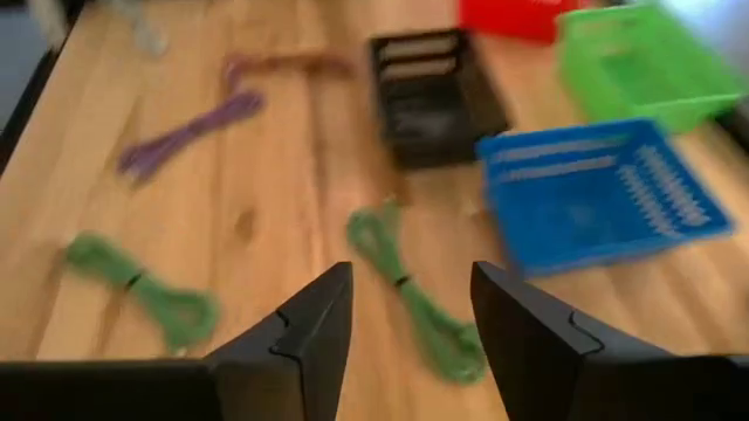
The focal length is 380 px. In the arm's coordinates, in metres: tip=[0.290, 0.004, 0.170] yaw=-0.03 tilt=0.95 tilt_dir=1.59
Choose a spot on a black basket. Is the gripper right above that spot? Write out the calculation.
Black basket: at (438, 103)
Where the gripper would land: (414, 387)
Error right in the image ≈ 0.037 m
Error up in the image ≈ 0.287 m
Image right, in the arm's axes = (cos(yaw), sin(yaw)) = (cos(-0.03), sin(-0.03)) = (1.000, -0.030)
Image up, in the arm's axes = (-sin(yaw), cos(yaw)) = (0.030, 1.000)
Move = error right × image right + error up × image up = 0.037 × (1.000, -0.030) + 0.287 × (0.030, 1.000) = (0.046, 0.286) m
Target = tip + move = (0.290, 0.004) + (0.046, 0.286) = (0.336, 0.290) m
Length of the move = √(0.046² + 0.286²) = 0.290 m
Lined up (within 0.02 m)? 0.290 ≥ 0.02, so no
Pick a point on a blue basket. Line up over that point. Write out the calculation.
Blue basket: at (597, 197)
Where the gripper would land: (414, 387)
Error right in the image ≈ 0.174 m
Error up in the image ≈ 0.160 m
Image right, in the arm's axes = (cos(yaw), sin(yaw)) = (cos(-0.03), sin(-0.03)) = (1.000, -0.030)
Image up, in the arm's axes = (-sin(yaw), cos(yaw)) = (0.030, 1.000)
Move = error right × image right + error up × image up = 0.174 × (1.000, -0.030) + 0.160 × (0.030, 1.000) = (0.179, 0.155) m
Target = tip + move = (0.290, 0.004) + (0.179, 0.155) = (0.469, 0.159) m
Length of the move = √(0.179² + 0.155²) = 0.237 m
Lined up to begin with (within 0.02 m)? 0.237 ≥ 0.02, so no
